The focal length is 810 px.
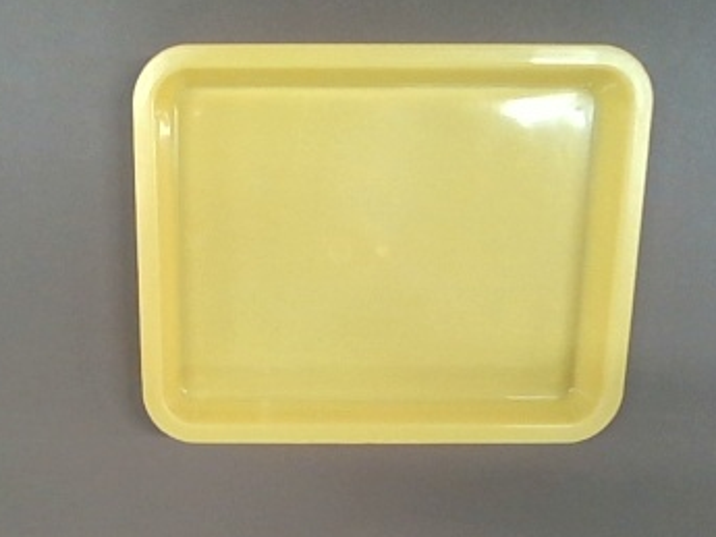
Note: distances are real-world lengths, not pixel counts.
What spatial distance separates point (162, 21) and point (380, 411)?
30.5 cm

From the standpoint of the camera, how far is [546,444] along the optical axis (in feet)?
1.97

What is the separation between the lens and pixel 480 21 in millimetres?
561

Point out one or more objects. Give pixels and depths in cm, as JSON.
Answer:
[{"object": "yellow tray", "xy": [399, 65], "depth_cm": 53.8}]

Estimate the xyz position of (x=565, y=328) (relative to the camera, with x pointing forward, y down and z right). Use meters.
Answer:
(0.593, 0.044, 0.146)

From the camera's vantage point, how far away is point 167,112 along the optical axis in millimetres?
534

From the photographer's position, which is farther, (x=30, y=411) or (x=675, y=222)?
(x=675, y=222)

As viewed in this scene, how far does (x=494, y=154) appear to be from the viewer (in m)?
0.57

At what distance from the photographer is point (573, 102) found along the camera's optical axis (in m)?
0.57

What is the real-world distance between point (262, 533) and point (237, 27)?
1.180 feet

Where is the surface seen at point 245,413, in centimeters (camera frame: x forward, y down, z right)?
(56.3, 10.4, -8.0)

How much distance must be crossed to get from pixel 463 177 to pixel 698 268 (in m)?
0.18

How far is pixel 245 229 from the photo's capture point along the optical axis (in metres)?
0.56

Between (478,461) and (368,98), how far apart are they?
0.889ft

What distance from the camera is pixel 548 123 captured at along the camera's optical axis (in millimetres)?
574

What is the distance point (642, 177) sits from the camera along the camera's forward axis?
560 millimetres

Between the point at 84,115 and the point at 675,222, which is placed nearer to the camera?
the point at 84,115
